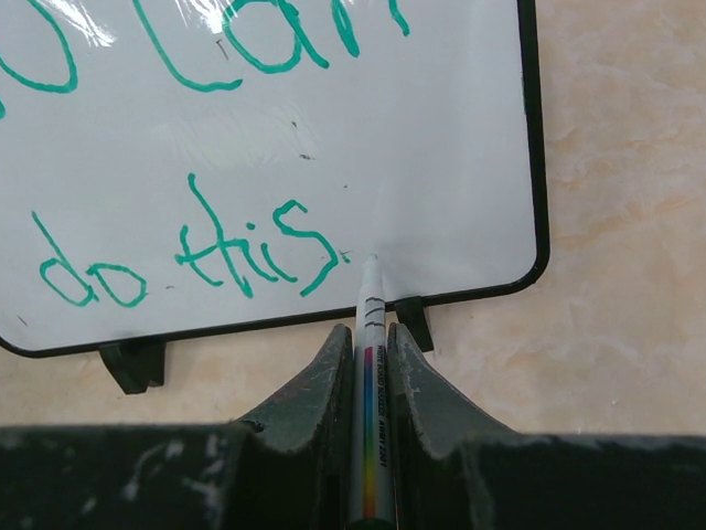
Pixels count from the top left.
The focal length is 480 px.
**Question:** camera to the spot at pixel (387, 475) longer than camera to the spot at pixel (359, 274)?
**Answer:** No

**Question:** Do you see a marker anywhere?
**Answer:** Yes

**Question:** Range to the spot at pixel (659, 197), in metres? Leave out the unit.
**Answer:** 0.25

